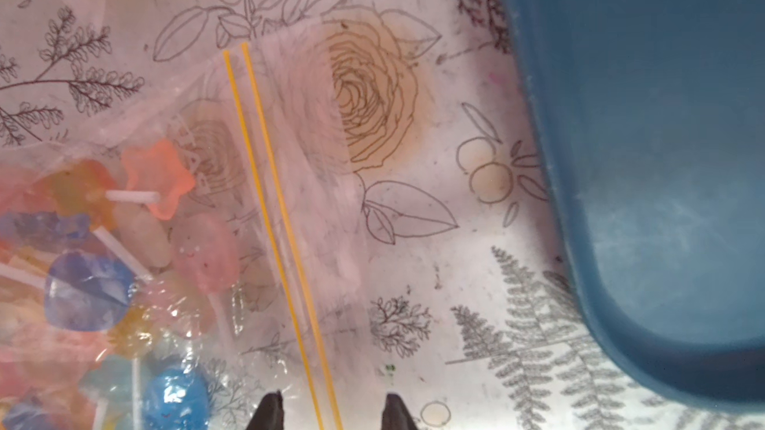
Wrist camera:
Aligning the fingers with the ziploc bag at column 56, row 313, as seen in the wrist camera, takes a vertical move of 0.5 cm up.
The gripper's remaining advance to be level with the ziploc bag at column 56, row 313 is 2.5 cm.
The arm's lateral step to align the jaws with the ziploc bag at column 56, row 313 is 8.2 cm left.
